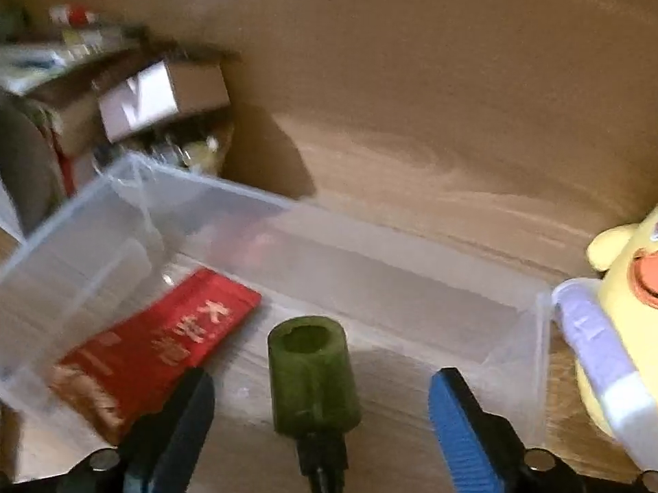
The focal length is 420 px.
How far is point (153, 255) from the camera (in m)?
0.284
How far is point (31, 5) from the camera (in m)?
0.305
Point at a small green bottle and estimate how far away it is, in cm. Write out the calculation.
Position in the image: (317, 409)
Endpoints: (274, 419), (359, 412)
Size in the image = sqrt((359 - 274)^2 + (419 - 412)^2) = 85 px
Real size ≈ 4.0 cm
Distance = focal length * real size / size in the image = 420 * 4.0 / 85 = 19.8 cm
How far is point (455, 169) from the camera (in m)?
0.288
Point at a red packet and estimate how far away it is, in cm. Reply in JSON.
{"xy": [122, 375], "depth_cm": 19.6}
